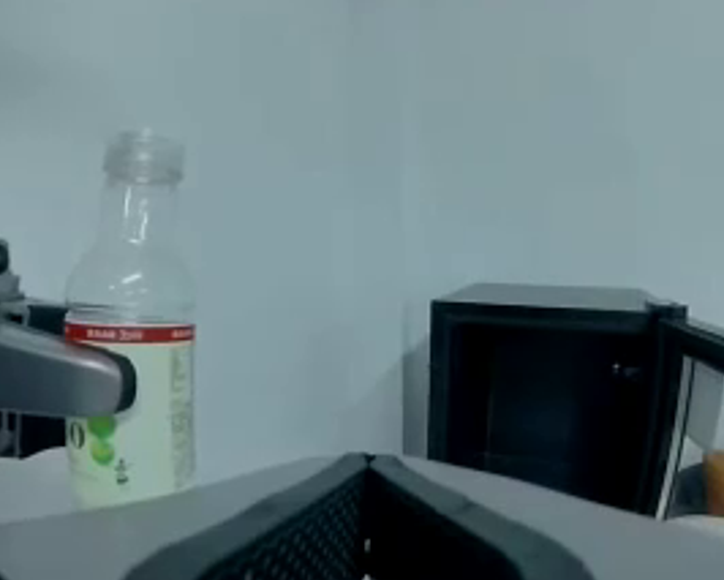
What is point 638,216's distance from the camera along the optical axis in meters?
0.79

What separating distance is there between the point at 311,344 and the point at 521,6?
96.9 cm

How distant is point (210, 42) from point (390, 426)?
3.173 ft

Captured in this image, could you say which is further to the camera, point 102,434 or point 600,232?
point 600,232

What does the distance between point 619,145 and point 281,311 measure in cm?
82.8

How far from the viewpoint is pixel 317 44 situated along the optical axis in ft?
2.92

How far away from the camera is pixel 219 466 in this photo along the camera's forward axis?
2.364 ft

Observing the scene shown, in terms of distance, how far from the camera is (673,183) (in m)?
0.74

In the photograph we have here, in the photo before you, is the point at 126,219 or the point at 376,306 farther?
the point at 376,306

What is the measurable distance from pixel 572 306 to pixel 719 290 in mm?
470

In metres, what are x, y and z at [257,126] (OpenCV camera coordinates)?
(-0.208, -0.320, 0.761)

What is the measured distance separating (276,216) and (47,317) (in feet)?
2.11

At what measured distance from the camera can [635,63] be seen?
29.29 inches

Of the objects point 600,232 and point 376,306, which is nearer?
point 600,232

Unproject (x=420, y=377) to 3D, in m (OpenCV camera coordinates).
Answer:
(0.146, 0.220, 1.019)

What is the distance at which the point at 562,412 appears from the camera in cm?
86.2

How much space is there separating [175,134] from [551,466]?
103.8cm

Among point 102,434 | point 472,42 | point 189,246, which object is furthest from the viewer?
point 472,42

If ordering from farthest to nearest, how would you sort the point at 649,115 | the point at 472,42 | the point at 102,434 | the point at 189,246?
1. the point at 472,42
2. the point at 649,115
3. the point at 189,246
4. the point at 102,434

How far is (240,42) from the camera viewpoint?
698 mm

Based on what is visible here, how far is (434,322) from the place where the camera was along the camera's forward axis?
2.233 feet

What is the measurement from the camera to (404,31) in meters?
0.95

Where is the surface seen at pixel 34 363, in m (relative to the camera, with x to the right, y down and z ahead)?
(-0.128, 0.030, 0.137)
